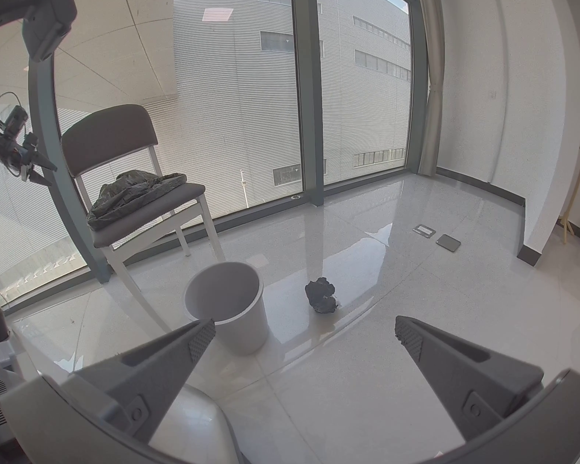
Need the farther of the spot at 367,219 and the spot at 198,291 from the camera.
=> The spot at 367,219.
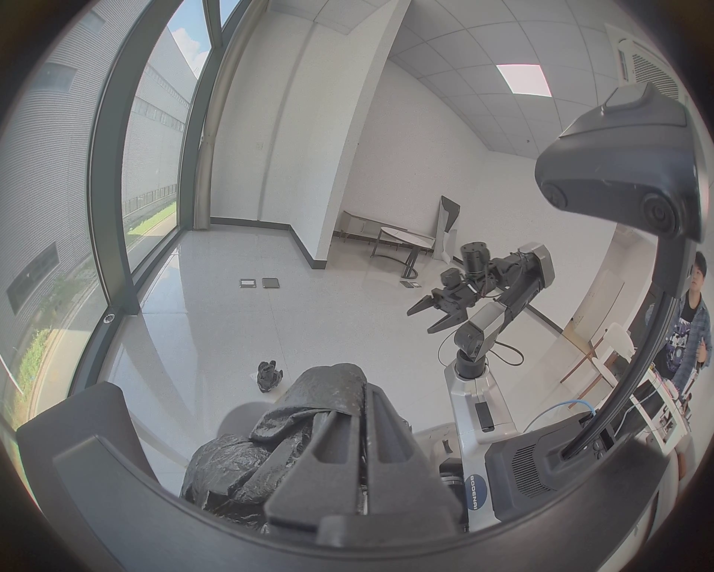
Need the farther of the spot at 466,393 and the spot at 466,229 from the camera.
=> The spot at 466,229.
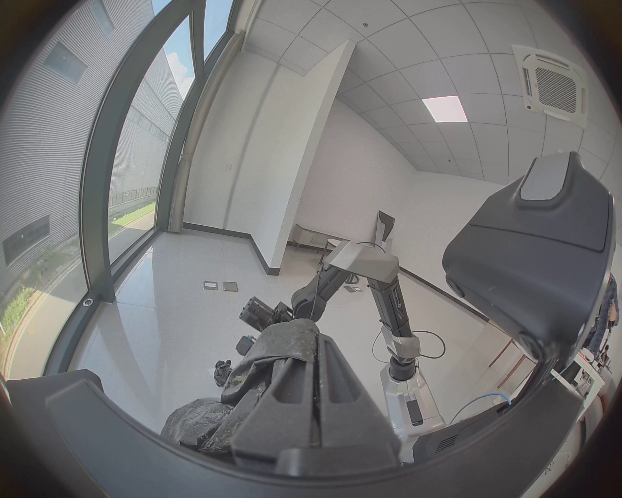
Need the farther of the spot at 327,147 and the spot at 263,158 from the camera.
=> The spot at 327,147.
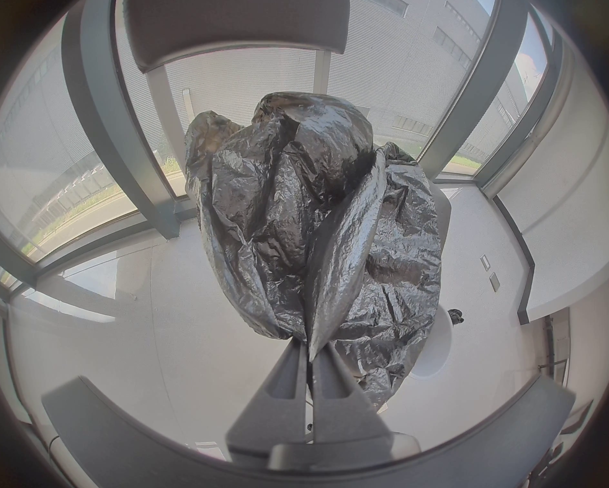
Need the farther of the spot at 238,108 and the spot at 425,163 from the camera.
=> The spot at 425,163.
